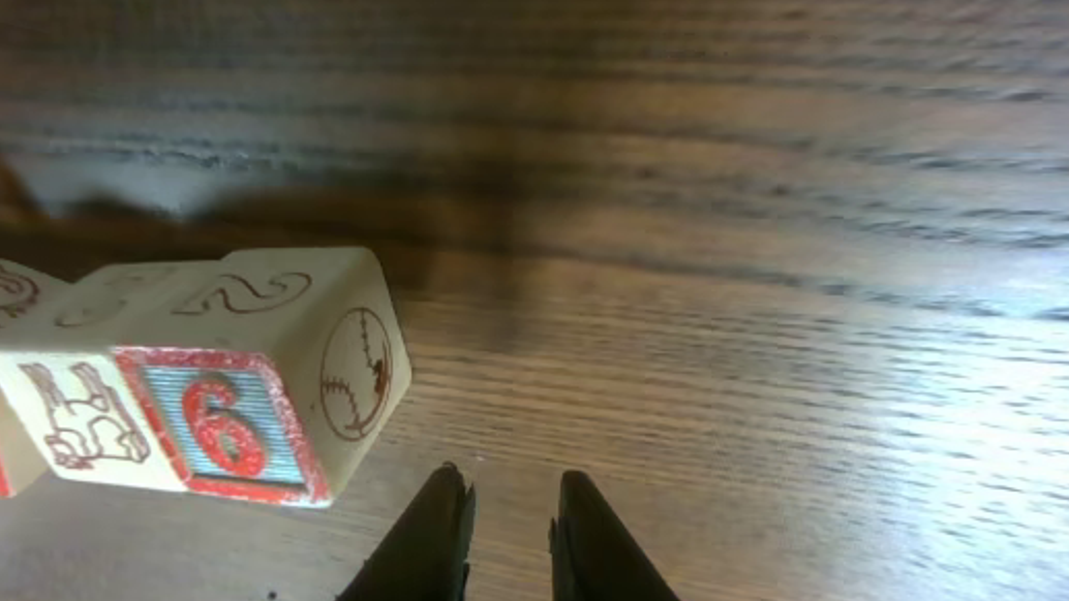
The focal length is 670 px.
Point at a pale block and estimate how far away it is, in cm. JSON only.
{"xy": [50, 362], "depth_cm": 10.3}
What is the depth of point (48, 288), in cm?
13.6
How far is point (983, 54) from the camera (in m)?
0.075
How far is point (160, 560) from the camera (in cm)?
18.7
